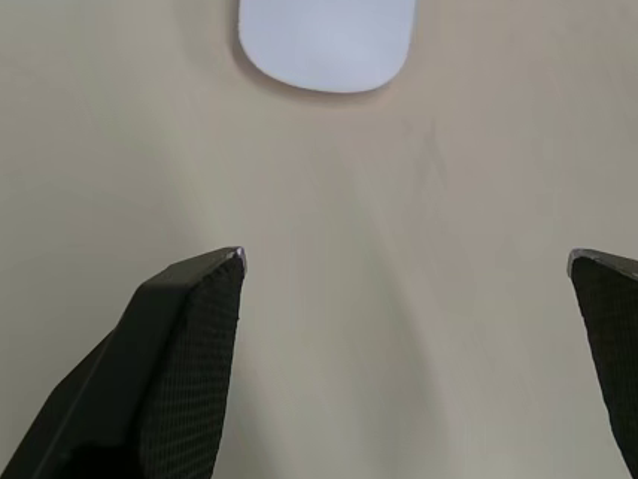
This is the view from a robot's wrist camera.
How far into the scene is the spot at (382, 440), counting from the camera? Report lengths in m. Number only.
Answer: 0.137
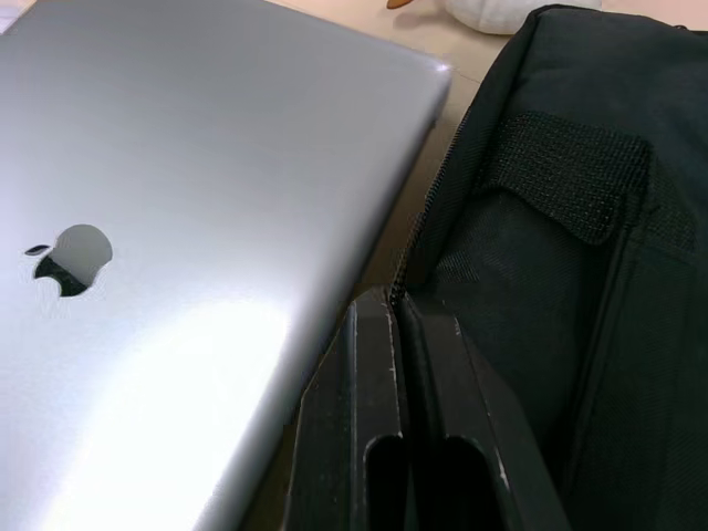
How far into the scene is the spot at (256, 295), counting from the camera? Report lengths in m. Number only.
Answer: 0.122
